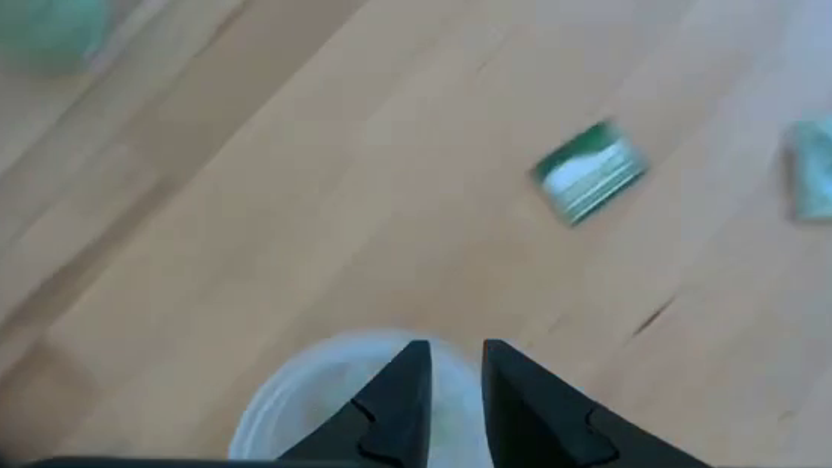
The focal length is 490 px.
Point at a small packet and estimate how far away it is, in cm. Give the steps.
Position in the image: (591, 168)
Opposite edges: (568, 142), (610, 199)
Apparent size = sqrt((610 - 568)^2 + (199 - 142)^2) = 71 px
Real size ≈ 4.0 cm
Distance = focal length * real size / apparent size = 490 * 4.0 / 71 = 27.6 cm
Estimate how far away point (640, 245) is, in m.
0.272
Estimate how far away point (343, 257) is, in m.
0.260
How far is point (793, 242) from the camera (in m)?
0.279
